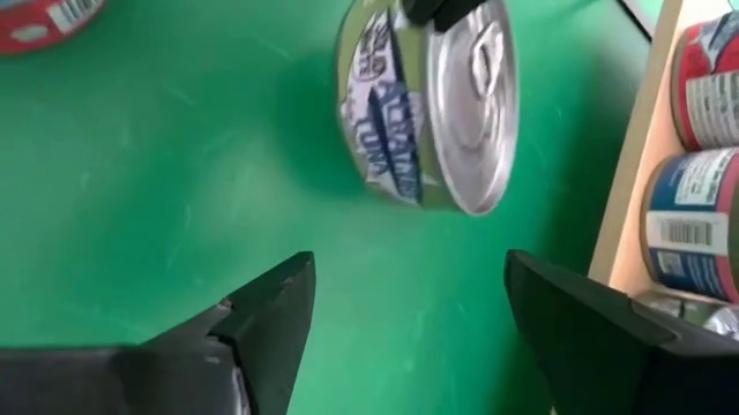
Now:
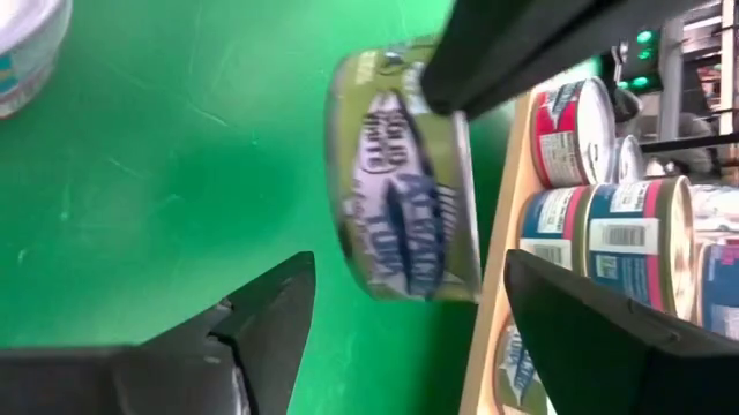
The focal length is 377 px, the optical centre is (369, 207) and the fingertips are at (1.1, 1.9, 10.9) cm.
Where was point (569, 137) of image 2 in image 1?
[734, 80]
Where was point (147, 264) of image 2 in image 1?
[205, 203]
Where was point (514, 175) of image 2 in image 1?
[643, 132]
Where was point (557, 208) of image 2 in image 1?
[707, 172]
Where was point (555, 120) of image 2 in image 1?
[713, 58]
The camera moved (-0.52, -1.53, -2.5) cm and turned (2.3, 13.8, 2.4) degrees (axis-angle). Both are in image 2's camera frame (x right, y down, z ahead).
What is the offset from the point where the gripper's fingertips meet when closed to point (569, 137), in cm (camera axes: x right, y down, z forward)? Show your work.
Same point in image 1: (734, 80)
Lens distortion: small
Corrected for the turn = (734, 80) rotated by (-2.3, -13.8, -2.4) degrees = (582, 105)
Parallax in y = 105 − 137 = -32 px
Pixels from centre = 105 − 207 = -102 px
Depth = (focal length × move down − pixels from centre × move ahead) / parallax = (377 × (-1.53) − (-102) × (-2.5)) / (-32) = (-576.81 − 255) / (-32) = -831.81 / (-32) = 26.0 cm
Right of the camera ≈ 14.0 cm
Down from the camera ≈ -4.8 cm
From the fingertips = (right, down, depth) − fingertips = (14.0, -4.8, 26.0) − (1.1, 1.9, 10.9) = (12.9, -6.7, 15.1) cm
If I closed now, would that point be between the fingertips? no
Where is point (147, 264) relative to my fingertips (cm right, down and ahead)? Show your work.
Same point in image 1: (205, 203)
Lens distortion: small
Corrected for the turn = (205, 203) rotated by (-2.3, -13.8, -2.4) degrees = (82, 229)
Parallax in x = 82 − 147 = -65 px
Pixels from centre = 82 − 369 = -287 px
Depth = (focal length × move right − pixels from centre × move ahead) / parallax = (377 × (-0.52) − (-287) × (-2.5)) / (-65) = (-196.04 − 717.5) / (-65) = -913.54 / (-65) = 14.1 cm
Right of the camera = (x − centre x) × depth / focal length = (147 − 369) × 14.1 / 377 = -8.3 cm
Down from the camera = (y − centre y) × depth / focal length = (264 − 207) × 14.1 / 377 = 2.1 cm
From the fingertips = (right, down, depth) − fingertips = (-8.3, 2.1, 14.1) − (1.1, 1.9, 10.9) = (-9.4, 0.2, 3.2) cm
If I closed now, would that point be between the fingertips? no
